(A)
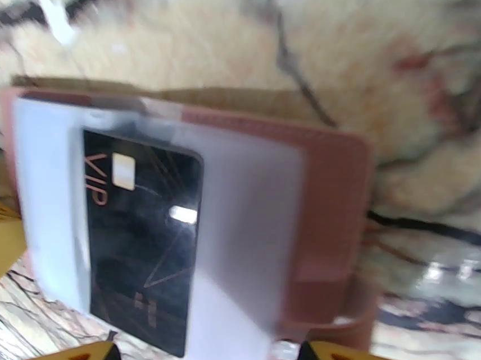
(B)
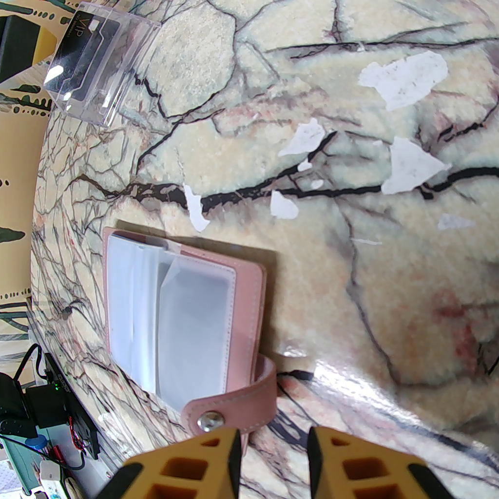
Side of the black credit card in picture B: left.
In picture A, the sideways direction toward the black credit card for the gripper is left.
